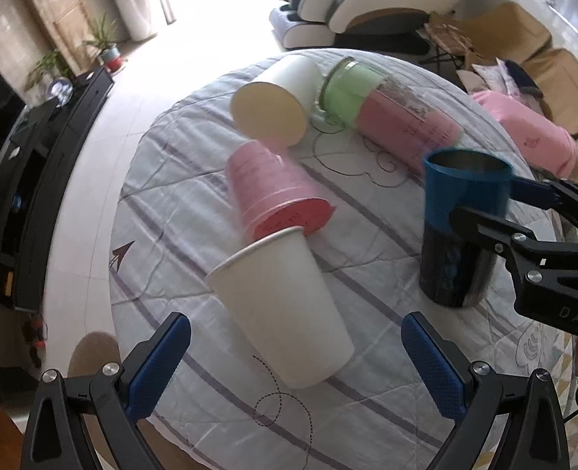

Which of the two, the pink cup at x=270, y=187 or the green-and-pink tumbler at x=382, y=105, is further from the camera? green-and-pink tumbler
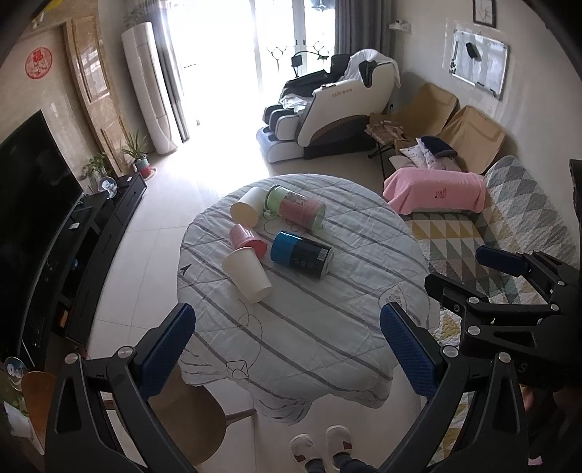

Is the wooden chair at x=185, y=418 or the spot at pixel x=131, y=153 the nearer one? wooden chair at x=185, y=418
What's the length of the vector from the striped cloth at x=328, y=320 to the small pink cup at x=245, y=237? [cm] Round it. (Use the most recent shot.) 22
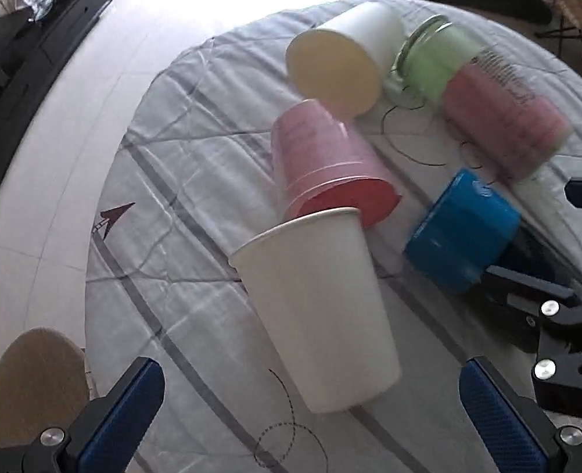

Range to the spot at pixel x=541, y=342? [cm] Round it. 10
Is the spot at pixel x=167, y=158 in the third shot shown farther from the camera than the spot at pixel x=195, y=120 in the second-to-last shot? No
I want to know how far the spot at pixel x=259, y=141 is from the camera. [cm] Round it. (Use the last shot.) 25
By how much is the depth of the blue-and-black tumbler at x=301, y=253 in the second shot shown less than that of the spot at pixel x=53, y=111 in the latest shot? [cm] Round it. 77
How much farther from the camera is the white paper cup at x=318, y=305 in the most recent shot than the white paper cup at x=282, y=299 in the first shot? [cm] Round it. 2
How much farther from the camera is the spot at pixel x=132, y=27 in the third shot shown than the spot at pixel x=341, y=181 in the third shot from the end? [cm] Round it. 111
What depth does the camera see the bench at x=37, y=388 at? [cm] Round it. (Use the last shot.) 44
